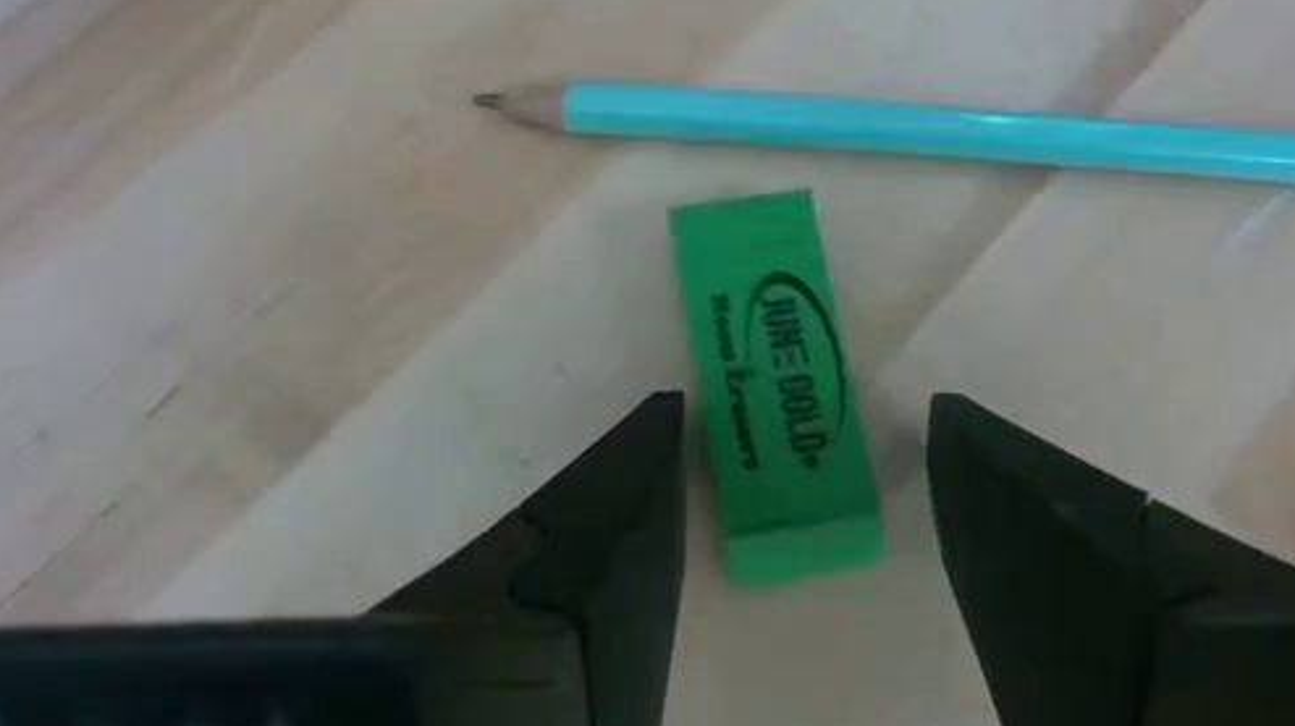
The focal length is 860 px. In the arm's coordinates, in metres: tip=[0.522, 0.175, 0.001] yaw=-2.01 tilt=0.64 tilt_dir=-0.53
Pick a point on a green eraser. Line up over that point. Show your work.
Green eraser: pixel (774, 425)
Where the gripper would land: (829, 428)
Gap right in the picture ≈ -0.008 m
Gap up in the picture ≈ 0.000 m
Picture right, in the arm's axes = (cos(yaw), sin(yaw)) = (cos(-2.01), sin(-2.01)) = (-0.425, -0.905)
Picture up, in the arm's axes = (-sin(yaw), cos(yaw)) = (0.905, -0.425)
Move = gap right × picture right + gap up × picture up = -0.008 × (-0.425, -0.905) + 0.000 × (0.905, -0.425) = (0.003, 0.007) m
New position = tip + move = (0.522, 0.175) + (0.003, 0.007) = (0.525, 0.182) m
Length of the move = √(0.003² + 0.007²) = 0.008 m
Lined up before the move (within 0.02 m)? 0.008 < 0.02, so yes
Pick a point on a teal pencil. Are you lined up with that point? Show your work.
Teal pencil: pixel (1039, 140)
Where the gripper would land: (829, 428)
Gap right in the picture ≈ 0.030 m
Gap up in the picture ≈ 0.038 m
Picture right, in the arm's axes = (cos(yaw), sin(yaw)) = (cos(-2.01), sin(-2.01)) = (-0.425, -0.905)
Picture up, in the arm's axes = (-sin(yaw), cos(yaw)) = (0.905, -0.425)
Move = gap right × picture right + gap up × picture up = 0.030 × (-0.425, -0.905) + 0.038 × (0.905, -0.425) = (0.022, -0.043) m
New position = tip + move = (0.522, 0.175) + (0.022, -0.043) = (0.544, 0.132) m
Length of the move = √(0.022² + (-0.043)²) = 0.048 m
Lined up (within 0.02 m)? 0.048 ≥ 0.02, so no
